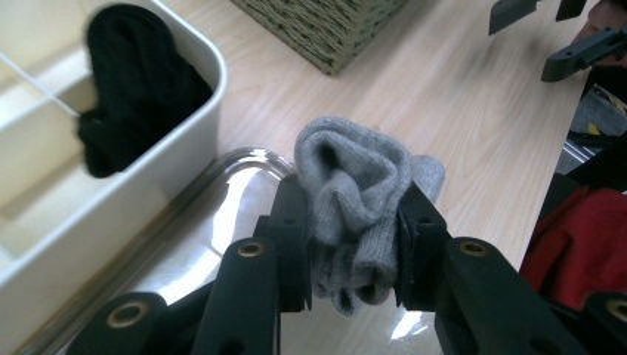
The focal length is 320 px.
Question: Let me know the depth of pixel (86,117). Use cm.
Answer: Roughly 12.4 centimeters.

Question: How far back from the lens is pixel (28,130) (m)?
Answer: Around 0.150 meters.

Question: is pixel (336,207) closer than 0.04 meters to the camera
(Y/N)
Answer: N

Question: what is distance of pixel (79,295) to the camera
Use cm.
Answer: The camera is 16.3 centimeters from pixel (79,295).

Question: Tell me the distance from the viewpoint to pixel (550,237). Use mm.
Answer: It's about 309 millimeters away.

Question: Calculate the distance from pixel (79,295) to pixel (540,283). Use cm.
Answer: Roughly 36.0 centimeters.

